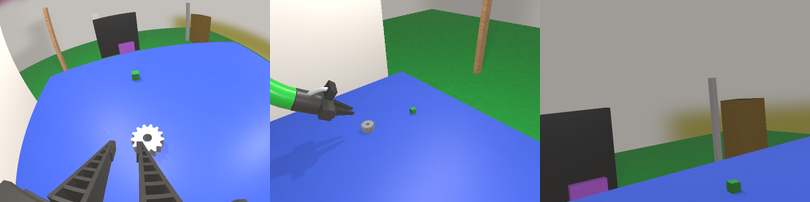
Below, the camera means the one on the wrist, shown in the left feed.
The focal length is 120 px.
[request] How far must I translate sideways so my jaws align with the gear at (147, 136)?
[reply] About 2.7 cm right.
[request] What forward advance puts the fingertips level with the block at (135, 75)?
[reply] It's 22.5 cm.
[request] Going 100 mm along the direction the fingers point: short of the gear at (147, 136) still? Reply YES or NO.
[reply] NO
